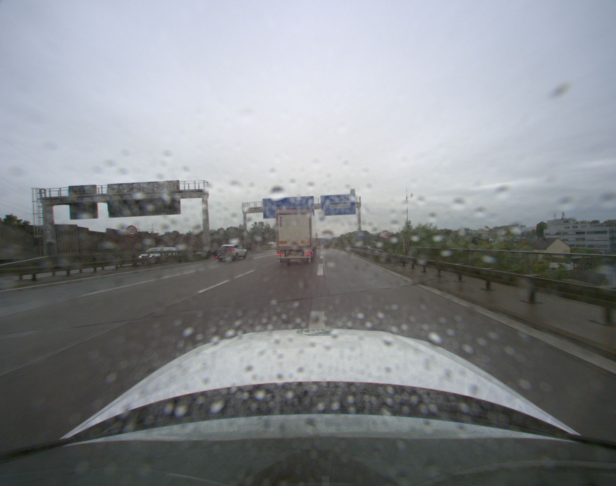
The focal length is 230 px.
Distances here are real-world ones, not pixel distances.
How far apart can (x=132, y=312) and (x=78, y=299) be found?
307cm

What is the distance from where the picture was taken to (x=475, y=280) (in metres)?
7.80

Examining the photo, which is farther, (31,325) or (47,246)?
(47,246)

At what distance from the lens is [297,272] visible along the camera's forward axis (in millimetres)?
11824

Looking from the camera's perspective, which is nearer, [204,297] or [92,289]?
[204,297]

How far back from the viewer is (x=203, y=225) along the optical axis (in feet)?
87.2

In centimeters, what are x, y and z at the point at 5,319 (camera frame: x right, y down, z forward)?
(-651, 163, 488)

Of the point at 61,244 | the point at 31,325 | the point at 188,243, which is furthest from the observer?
the point at 188,243

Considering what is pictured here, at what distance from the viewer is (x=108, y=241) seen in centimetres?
3627

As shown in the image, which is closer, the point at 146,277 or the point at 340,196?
the point at 146,277

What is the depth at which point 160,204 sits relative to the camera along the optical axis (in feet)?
92.2

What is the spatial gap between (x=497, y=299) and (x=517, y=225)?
215 inches

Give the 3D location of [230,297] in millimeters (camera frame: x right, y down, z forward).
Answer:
(-2324, 1575, 6537)

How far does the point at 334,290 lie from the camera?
7.37 metres

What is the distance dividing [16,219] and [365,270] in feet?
155

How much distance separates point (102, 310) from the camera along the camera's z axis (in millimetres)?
5387

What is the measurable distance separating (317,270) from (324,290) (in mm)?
5374

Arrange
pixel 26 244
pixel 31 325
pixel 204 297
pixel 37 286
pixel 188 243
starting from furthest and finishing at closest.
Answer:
pixel 188 243
pixel 26 244
pixel 37 286
pixel 204 297
pixel 31 325

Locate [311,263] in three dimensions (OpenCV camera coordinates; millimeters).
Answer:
(-81, 1444, 15417)

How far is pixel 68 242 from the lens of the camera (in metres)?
30.7

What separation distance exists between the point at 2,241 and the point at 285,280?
3520 cm

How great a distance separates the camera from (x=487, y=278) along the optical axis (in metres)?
5.98

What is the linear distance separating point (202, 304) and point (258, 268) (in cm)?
881
